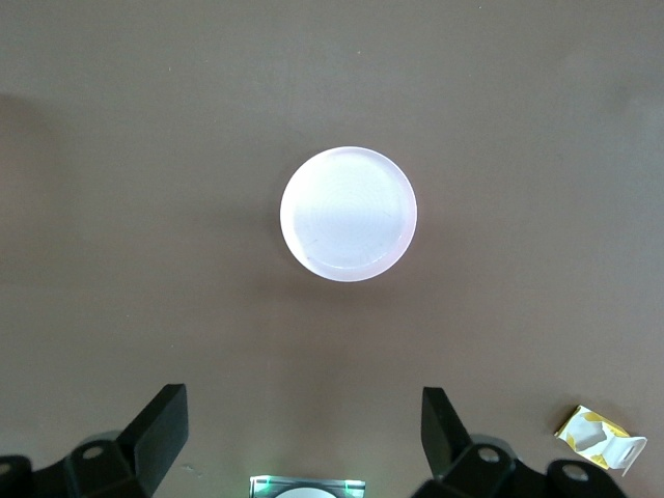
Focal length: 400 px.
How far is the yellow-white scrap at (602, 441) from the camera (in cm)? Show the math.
Actual span ≈ 12.8 cm
Edges: (564, 422), (636, 459)
Span in the image = √((636 - 564)² + (459 - 422)²) = 81 px
Depth = focal length · actual span / span in the image = 400 · 12.8 / 81 = 63.2 cm
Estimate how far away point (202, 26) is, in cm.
49.6
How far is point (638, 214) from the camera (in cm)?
57.0
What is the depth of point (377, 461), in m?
0.664
